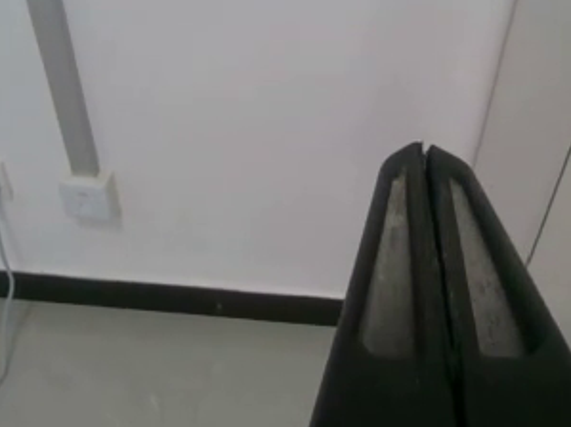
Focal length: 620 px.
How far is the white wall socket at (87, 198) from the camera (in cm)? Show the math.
Real size ≈ 7.0 cm
Edges: (62, 201), (115, 195)
Apparent size = √((115 − 62)² + (201 − 195)²) = 53 px
Depth = focal length × real size ÷ apparent size = 620 × 7.0 ÷ 53 = 81.9 cm
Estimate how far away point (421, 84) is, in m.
0.71
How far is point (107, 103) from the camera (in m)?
0.73
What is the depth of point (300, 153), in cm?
77.4
